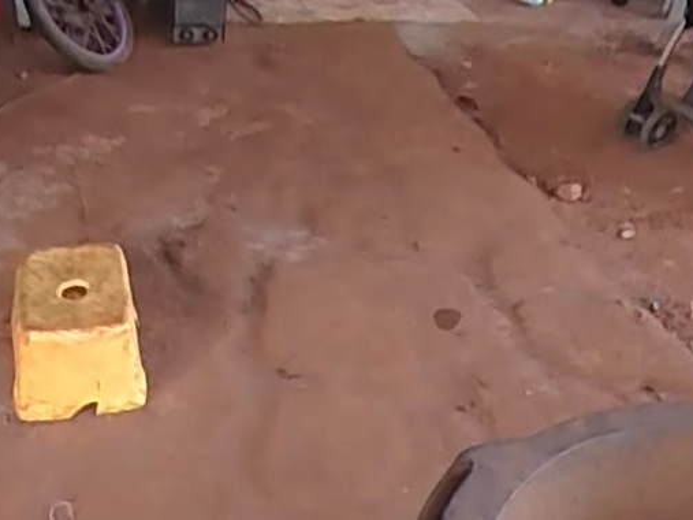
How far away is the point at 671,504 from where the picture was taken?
889mm

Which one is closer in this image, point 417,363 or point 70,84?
point 417,363

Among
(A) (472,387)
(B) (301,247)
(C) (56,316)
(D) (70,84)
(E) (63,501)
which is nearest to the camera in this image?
(E) (63,501)

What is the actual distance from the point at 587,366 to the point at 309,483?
60.8 cm

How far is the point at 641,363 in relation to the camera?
1.710m

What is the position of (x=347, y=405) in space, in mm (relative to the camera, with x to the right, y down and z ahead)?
(2, 255, 1563)

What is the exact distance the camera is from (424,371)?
1624mm

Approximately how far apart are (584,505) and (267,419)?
2.324 feet

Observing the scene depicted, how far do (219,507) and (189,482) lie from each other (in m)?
0.066

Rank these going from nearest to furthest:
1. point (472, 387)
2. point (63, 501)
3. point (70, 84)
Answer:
point (63, 501)
point (472, 387)
point (70, 84)

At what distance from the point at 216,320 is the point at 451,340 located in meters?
0.452

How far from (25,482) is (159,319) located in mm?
459

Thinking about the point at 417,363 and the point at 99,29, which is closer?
the point at 417,363

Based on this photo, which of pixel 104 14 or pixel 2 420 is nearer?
pixel 2 420

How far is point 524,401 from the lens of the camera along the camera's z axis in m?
1.585

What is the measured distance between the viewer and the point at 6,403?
4.805 ft

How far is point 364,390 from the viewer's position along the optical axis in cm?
157.9

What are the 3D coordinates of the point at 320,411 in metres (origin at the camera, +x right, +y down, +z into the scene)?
(-0.045, 0.260, 1.537)

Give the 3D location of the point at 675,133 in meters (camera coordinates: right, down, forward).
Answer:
(0.881, -0.338, 2.369)

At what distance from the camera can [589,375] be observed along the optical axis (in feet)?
5.370

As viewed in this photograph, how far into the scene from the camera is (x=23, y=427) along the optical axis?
143.7cm

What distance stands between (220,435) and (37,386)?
0.301 m

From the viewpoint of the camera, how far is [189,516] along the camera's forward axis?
131.1 centimetres
